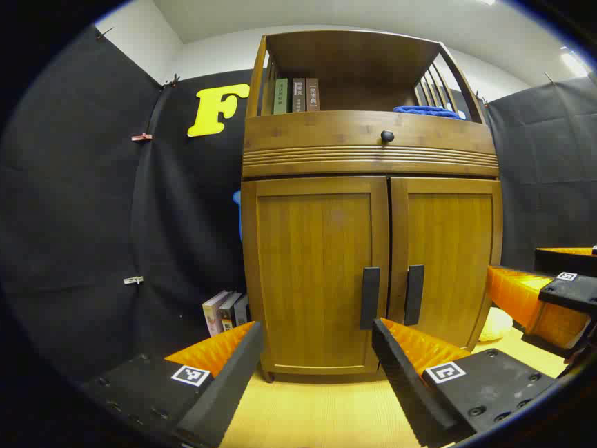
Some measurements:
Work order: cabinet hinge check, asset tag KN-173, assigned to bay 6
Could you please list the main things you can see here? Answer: Wooden cabinet, books, yellow letter, blue item, black curtains, gripper parts
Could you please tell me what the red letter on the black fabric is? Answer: The letter is yellow, not red; it's an F.
Compute the norm of the vector from the point at (448, 330) to the point at (219, 220). Use meters. Answer: 0.899 m
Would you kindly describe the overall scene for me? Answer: A brown wooden cabinet stands on a light wood-look surface in front of black fabric hung along the walls. It has an open top section, a drawer and two closed doors, with a few books on top and more beside it. Black and orange gripper parts reach in along the lower edge of the view.
The round knob seen at (387, 135) is how far from the camera? Use meters. Answer: 0.361 m
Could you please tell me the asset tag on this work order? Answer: KN-173
